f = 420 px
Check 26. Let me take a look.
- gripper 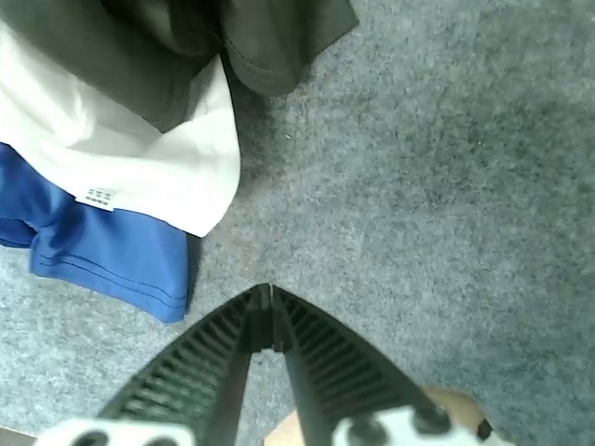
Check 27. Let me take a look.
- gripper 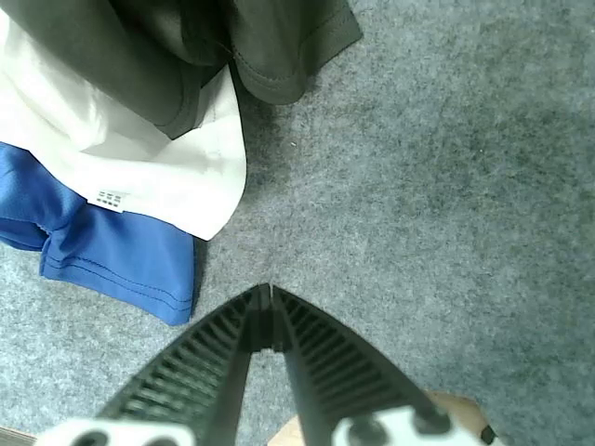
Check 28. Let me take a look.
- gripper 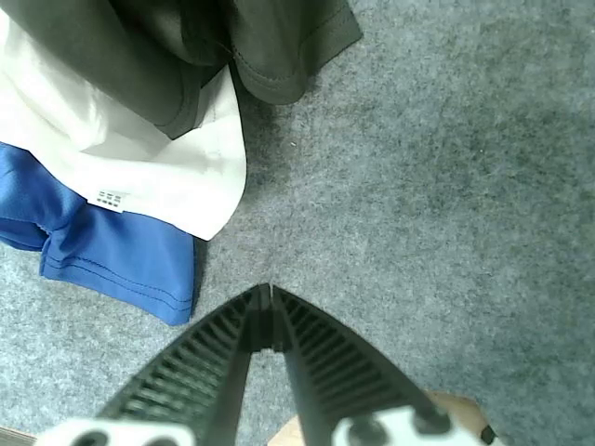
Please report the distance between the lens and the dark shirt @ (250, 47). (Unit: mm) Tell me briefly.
186 mm or so.
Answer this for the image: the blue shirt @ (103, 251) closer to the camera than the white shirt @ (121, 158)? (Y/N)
N
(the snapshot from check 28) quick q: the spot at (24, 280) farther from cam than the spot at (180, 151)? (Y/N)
Y
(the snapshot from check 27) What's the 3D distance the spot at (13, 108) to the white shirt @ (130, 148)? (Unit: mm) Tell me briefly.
They're about 46 mm apart.
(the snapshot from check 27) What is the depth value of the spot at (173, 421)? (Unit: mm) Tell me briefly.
Depth: 79 mm.
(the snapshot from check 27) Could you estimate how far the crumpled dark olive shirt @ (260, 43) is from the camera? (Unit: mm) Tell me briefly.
Roughly 184 mm.
